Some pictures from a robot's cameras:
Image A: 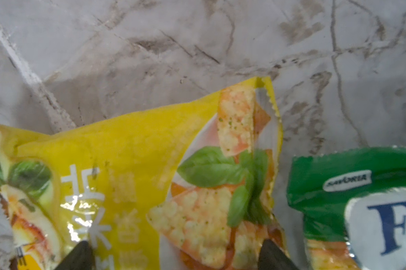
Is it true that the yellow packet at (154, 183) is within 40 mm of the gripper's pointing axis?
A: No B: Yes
B: Yes
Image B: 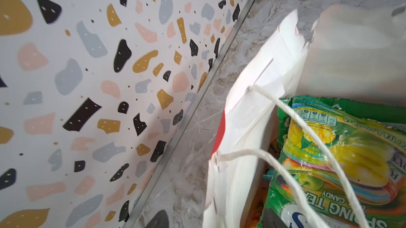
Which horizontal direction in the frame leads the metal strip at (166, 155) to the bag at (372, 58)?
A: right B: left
A: right
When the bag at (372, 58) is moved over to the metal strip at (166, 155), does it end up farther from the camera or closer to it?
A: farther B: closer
A: farther
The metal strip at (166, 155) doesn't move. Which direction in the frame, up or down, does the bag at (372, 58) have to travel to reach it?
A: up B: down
B: down
